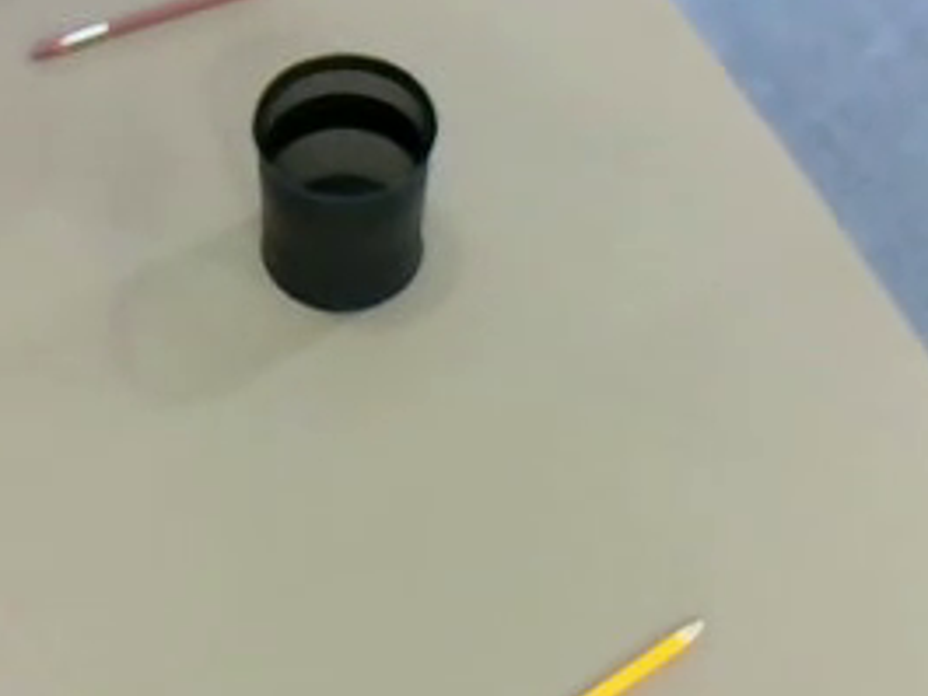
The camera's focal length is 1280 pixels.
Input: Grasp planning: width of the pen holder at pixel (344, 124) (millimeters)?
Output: About 72 millimeters.
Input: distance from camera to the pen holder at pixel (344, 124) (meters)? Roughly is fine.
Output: I'd estimate 0.60 meters.
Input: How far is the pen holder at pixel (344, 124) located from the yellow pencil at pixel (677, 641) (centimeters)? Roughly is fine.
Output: The distance is about 29 centimeters.
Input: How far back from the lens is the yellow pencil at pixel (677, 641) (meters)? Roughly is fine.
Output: 0.56 meters or so.
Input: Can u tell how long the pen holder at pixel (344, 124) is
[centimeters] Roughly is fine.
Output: It measures roughly 12 centimeters.
